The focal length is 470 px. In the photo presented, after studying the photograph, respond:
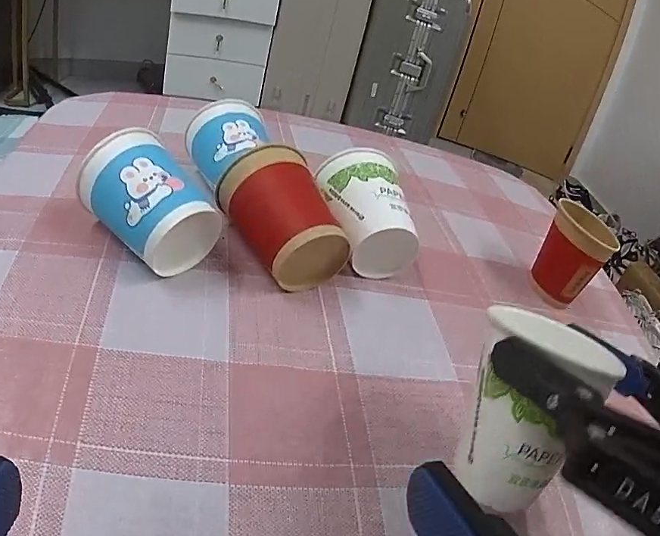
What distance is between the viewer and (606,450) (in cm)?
12.9

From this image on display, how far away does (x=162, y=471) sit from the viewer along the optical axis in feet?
0.620

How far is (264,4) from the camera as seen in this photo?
4.566 ft

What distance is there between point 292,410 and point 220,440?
0.146 ft

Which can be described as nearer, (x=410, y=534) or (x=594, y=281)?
(x=410, y=534)

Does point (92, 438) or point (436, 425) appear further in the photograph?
point (436, 425)

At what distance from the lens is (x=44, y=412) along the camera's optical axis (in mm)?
188

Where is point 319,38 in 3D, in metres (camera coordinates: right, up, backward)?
(0.003, 0.798, -1.490)

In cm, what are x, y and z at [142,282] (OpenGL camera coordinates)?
(-11.9, -0.8, -28.0)

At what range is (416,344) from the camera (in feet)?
1.037

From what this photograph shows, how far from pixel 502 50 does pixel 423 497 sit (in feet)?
8.207

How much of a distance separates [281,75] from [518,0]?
141.2cm

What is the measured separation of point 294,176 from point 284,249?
0.187 ft

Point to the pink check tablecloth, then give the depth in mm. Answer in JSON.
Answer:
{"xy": [226, 382], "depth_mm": 241}

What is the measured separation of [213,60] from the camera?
1495 millimetres

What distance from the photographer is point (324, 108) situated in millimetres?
1664

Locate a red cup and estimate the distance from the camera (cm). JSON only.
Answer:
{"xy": [287, 223], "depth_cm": 29.1}

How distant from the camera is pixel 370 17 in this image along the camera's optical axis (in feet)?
4.848

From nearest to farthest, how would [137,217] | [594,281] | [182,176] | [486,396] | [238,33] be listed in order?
[486,396], [137,217], [182,176], [594,281], [238,33]
